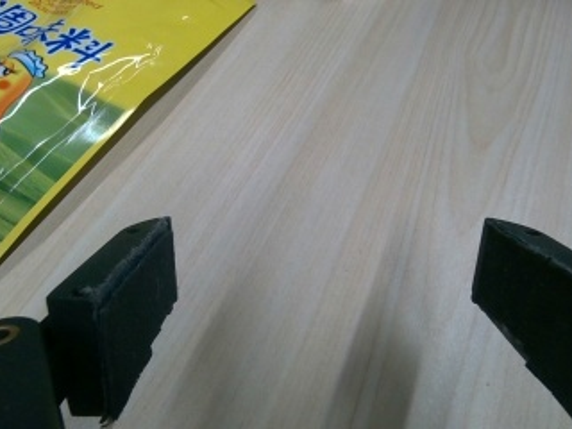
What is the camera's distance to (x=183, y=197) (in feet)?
0.476

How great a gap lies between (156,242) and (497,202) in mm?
130

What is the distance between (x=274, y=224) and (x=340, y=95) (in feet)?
0.232

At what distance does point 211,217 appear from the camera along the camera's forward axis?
0.142 m

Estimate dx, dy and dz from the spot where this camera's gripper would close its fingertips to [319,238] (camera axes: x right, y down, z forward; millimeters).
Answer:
(1, 1, 26)

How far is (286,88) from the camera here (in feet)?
0.569

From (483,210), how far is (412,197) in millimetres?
28

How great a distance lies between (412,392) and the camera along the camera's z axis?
117 mm

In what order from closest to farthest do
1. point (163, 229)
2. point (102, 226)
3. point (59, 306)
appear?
point (59, 306) < point (163, 229) < point (102, 226)

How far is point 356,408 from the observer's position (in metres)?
0.114

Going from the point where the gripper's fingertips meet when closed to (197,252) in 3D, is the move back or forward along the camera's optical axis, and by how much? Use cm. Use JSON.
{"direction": "forward", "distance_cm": 2.2}

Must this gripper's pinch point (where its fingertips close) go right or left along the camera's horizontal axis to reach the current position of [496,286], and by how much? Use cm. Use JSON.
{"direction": "right", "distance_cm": 3.6}

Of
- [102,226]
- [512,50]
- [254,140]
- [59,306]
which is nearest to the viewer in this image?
[59,306]

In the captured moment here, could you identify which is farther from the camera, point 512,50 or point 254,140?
point 512,50

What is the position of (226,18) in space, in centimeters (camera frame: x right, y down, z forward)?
(-2.9, -9.4, 18.6)

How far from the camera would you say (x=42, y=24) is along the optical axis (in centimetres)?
15.8

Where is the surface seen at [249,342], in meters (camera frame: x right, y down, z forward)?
(-0.011, 0.040, 0.122)

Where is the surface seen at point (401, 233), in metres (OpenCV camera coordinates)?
(0.042, 0.007, 0.142)

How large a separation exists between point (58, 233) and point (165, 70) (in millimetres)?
77

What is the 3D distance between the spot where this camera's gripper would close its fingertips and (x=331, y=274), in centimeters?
2.4

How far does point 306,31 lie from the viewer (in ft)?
0.632

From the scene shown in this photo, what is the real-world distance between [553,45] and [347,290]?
0.575 feet

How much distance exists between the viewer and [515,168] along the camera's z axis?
15.8 cm

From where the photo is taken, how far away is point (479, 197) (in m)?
0.151

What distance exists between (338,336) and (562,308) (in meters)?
0.067

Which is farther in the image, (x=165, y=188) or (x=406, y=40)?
(x=406, y=40)

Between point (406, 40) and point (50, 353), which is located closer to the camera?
point (50, 353)
